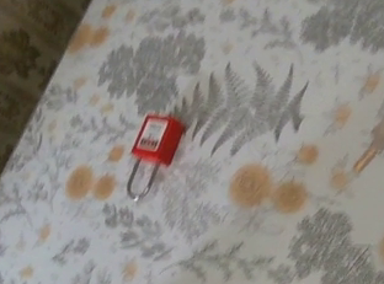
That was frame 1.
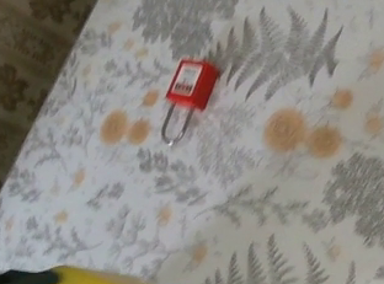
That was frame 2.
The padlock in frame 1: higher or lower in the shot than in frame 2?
lower
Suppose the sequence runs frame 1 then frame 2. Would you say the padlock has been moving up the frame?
yes
